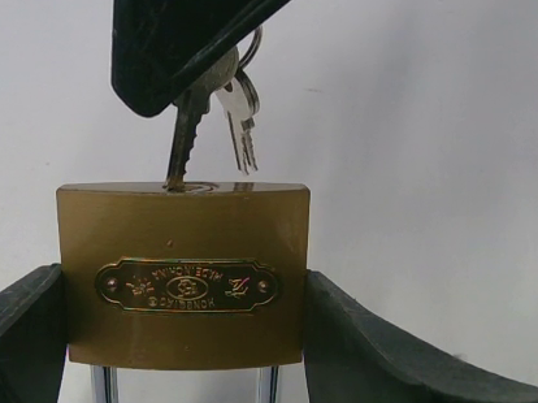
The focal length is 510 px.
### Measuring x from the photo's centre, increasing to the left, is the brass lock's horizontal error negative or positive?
Positive.

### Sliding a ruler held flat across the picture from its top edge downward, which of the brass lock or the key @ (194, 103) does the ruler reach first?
The key.

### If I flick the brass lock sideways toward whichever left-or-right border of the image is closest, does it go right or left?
Left.

